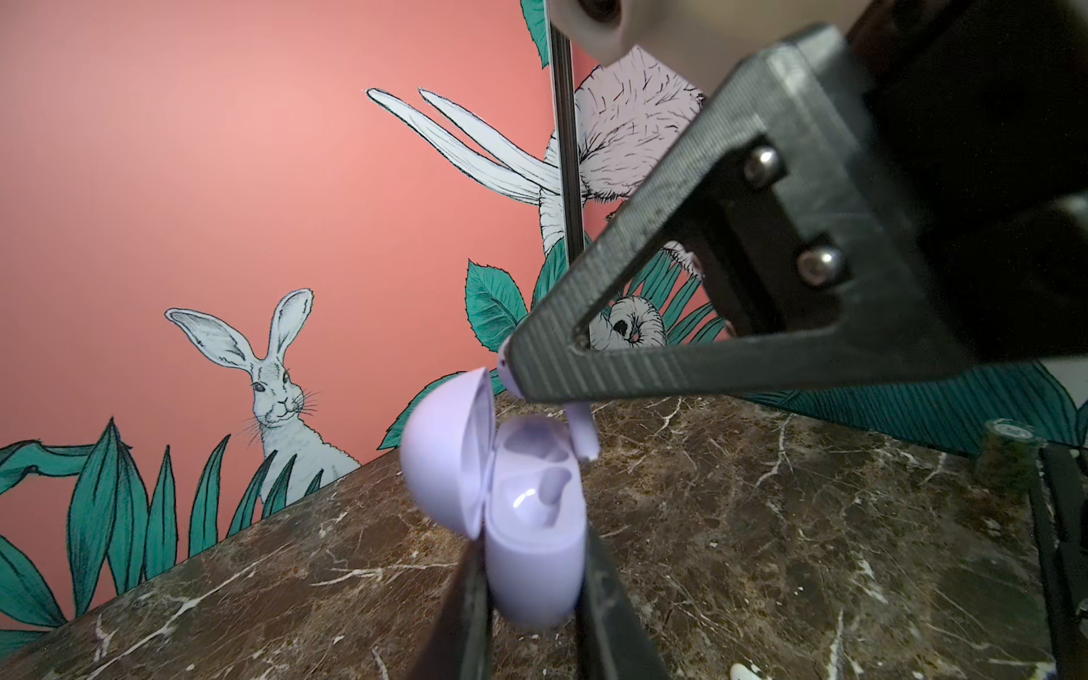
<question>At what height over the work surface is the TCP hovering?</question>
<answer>roughly 11 in</answer>
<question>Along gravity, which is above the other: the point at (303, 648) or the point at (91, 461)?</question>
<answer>the point at (91, 461)</answer>
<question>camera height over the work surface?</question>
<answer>roughly 14 in</answer>
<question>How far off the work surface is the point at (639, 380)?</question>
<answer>roughly 12 in</answer>
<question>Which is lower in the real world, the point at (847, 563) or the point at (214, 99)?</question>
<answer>the point at (847, 563)</answer>
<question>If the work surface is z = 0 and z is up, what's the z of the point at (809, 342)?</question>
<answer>roughly 13 in</answer>
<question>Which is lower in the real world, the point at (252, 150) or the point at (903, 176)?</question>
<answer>the point at (903, 176)</answer>
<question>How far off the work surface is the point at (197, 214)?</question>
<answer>roughly 15 in</answer>
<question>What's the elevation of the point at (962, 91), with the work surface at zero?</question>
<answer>roughly 14 in</answer>
